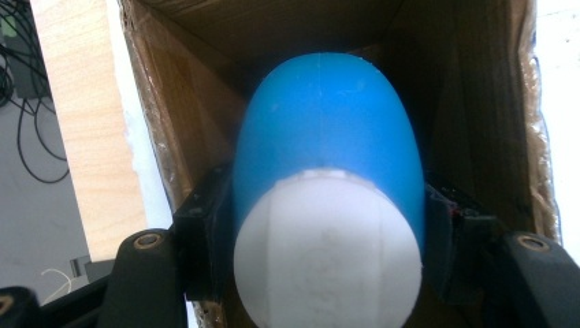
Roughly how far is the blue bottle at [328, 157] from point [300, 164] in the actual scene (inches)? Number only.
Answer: 0.3
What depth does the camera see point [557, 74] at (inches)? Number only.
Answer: 8.5
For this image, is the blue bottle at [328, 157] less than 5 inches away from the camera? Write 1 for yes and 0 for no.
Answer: 1
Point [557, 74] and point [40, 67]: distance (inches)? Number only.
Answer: 50.9
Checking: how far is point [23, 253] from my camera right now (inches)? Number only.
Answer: 43.7
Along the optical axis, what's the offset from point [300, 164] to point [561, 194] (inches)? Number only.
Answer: 5.9
